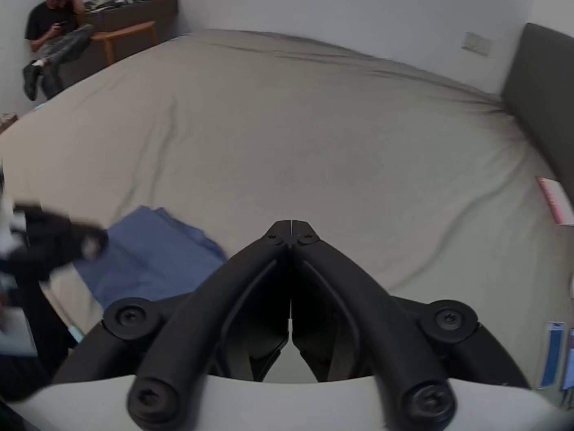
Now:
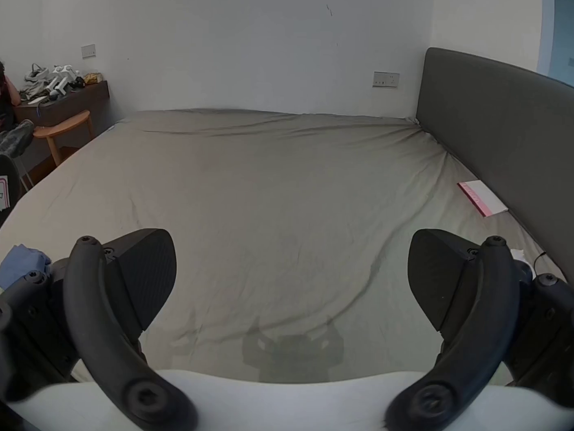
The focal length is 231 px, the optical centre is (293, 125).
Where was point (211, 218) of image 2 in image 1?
[258, 132]
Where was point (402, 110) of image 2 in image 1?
[487, 83]
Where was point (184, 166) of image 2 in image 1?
[243, 77]
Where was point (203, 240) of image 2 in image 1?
[241, 152]
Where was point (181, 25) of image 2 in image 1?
out of view
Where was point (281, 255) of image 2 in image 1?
[332, 193]
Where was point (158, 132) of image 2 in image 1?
[223, 46]
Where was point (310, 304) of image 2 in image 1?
hidden
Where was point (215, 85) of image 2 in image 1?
[292, 10]
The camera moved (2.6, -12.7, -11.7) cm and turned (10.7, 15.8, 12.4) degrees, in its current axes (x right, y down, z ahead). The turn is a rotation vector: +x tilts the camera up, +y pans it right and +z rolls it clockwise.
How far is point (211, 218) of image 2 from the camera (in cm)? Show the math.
Same point in image 1: (258, 132)
Lens distortion: too large to triangulate
Estimated depth ≈ 63.0 cm
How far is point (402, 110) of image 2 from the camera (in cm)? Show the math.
Same point in image 1: (487, 83)
Lens distortion: too large to triangulate
Estimated depth ≈ 145.9 cm
